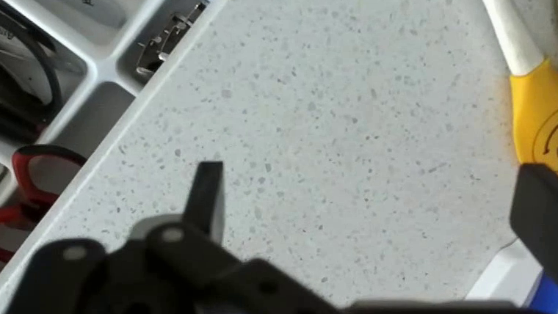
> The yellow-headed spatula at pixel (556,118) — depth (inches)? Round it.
14 in or so.
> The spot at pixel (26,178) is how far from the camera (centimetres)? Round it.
The depth is 37 cm.
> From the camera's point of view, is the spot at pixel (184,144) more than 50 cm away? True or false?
false
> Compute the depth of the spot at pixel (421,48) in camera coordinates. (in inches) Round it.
Looks like 13 in.
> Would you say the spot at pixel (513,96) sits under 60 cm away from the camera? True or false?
true
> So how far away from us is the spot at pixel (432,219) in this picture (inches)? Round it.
I'd estimate 14 in.
